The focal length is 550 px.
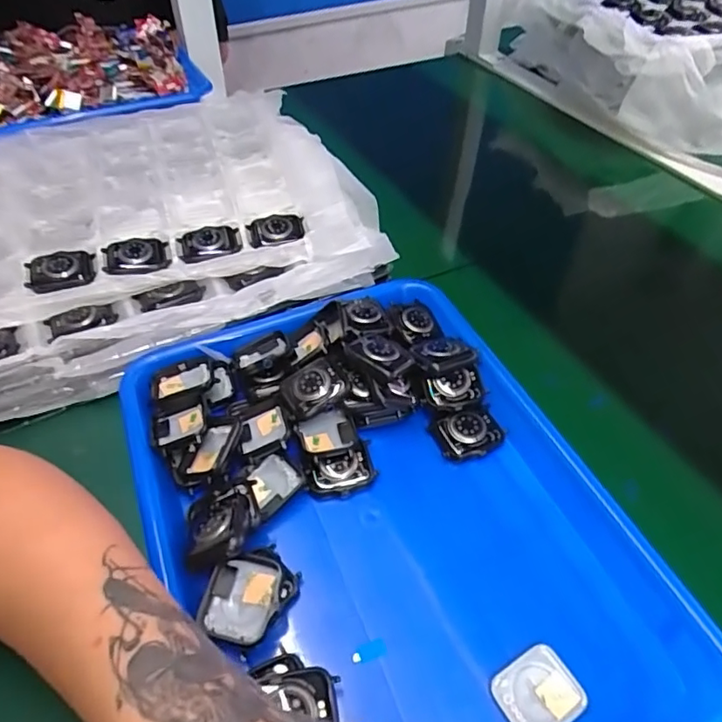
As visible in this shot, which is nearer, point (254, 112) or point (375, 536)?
point (375, 536)

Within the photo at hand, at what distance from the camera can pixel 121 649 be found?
0.180 m

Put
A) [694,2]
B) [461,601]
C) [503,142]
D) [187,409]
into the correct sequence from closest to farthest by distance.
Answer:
[461,601] < [187,409] < [694,2] < [503,142]

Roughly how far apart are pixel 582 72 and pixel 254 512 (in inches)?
26.49

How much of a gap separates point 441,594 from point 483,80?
79.7 cm

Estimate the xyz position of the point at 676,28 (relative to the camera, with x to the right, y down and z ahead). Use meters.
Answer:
(0.358, -0.378, 0.625)

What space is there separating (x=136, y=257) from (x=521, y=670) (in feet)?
1.219

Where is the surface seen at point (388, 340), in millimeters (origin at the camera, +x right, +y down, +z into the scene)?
(20, -14, 389)

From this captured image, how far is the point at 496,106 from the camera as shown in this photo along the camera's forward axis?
869 millimetres

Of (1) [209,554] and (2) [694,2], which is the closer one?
(1) [209,554]

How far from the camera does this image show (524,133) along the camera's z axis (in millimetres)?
851

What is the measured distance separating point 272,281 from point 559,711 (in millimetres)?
315

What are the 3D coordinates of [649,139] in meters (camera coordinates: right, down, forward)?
(0.338, -0.260, 0.647)

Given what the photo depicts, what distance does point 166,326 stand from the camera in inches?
15.23

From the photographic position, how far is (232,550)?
29.6 centimetres

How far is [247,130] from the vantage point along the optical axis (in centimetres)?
57.9

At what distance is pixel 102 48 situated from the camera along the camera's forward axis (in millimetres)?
646

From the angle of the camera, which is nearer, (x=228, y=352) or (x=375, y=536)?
(x=375, y=536)

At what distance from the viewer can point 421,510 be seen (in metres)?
0.348

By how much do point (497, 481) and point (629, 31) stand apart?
54.5 cm

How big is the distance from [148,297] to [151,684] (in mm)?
301

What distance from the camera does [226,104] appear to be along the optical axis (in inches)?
23.49

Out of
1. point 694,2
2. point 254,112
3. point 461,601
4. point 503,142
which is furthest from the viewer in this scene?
point 503,142
